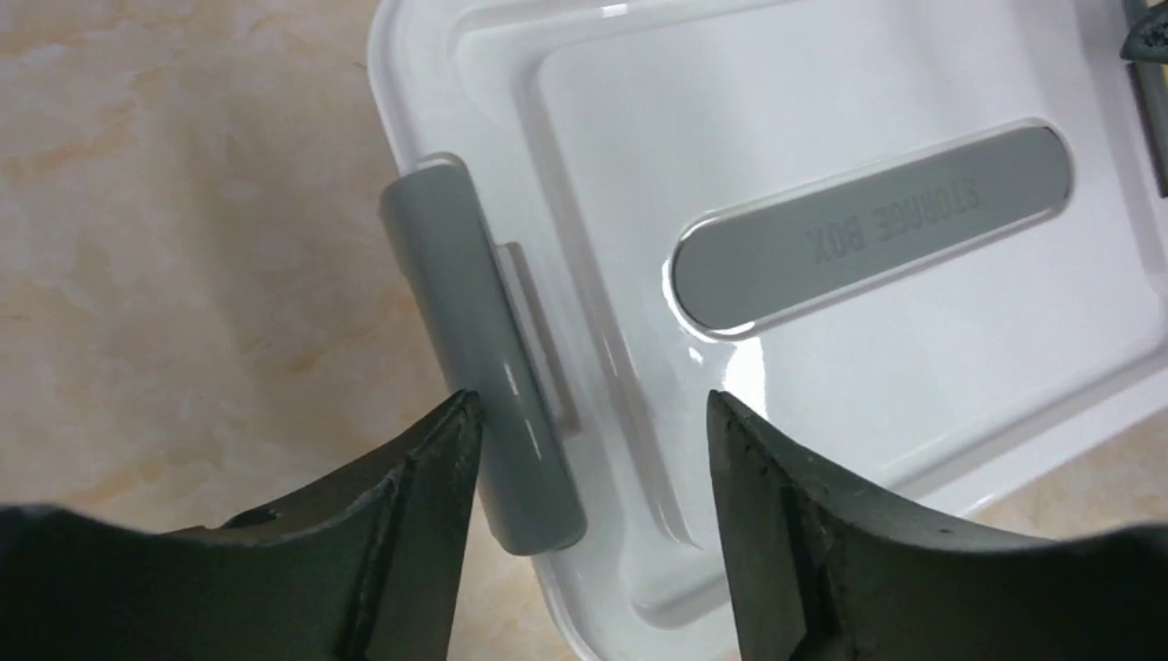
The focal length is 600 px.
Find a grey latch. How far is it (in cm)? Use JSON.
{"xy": [431, 210], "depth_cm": 14.8}
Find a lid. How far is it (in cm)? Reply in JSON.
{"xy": [825, 207], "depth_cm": 18.4}
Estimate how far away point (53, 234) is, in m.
0.255
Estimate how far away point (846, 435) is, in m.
0.184
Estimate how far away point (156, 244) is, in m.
0.266
